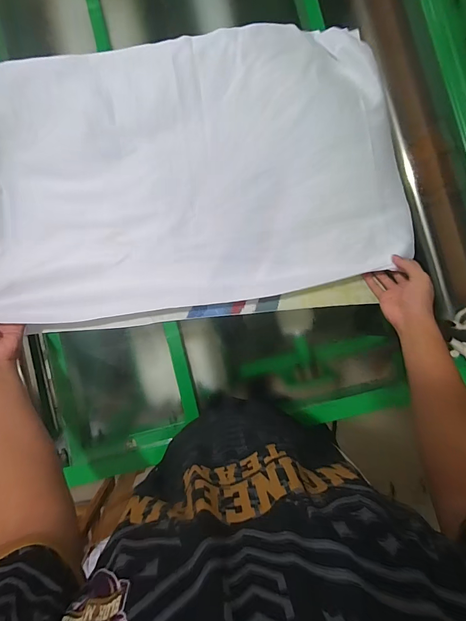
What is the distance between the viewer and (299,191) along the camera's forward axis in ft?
2.106

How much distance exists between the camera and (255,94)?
60.1 cm

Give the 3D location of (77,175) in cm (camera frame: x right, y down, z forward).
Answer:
(-33.2, -29.2, 62.7)

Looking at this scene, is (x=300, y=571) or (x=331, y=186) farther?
(x=331, y=186)

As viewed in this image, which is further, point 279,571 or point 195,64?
point 195,64

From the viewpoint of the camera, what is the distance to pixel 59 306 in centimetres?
61.6

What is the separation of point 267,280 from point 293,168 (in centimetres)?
23.7

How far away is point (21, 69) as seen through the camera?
0.552 m

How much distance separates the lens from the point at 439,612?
0.201 m

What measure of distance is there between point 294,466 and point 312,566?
102 mm

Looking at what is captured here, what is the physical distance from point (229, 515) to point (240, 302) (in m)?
0.434

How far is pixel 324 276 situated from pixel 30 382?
64.9cm

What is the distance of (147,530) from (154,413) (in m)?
0.769

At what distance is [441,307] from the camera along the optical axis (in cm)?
91.3

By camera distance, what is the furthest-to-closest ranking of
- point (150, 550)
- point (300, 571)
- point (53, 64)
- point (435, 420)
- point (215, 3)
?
point (215, 3), point (53, 64), point (435, 420), point (150, 550), point (300, 571)

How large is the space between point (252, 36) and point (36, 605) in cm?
87.5

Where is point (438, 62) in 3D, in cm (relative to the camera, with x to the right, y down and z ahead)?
(45.0, -55.0, 66.7)

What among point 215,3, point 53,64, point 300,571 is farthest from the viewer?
point 215,3

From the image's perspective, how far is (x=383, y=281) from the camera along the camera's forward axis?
666 millimetres

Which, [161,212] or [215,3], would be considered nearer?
[161,212]

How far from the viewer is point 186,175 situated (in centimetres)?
63.7

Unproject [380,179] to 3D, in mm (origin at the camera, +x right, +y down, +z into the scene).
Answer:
(297, -273, 639)

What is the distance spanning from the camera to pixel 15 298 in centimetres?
58.8
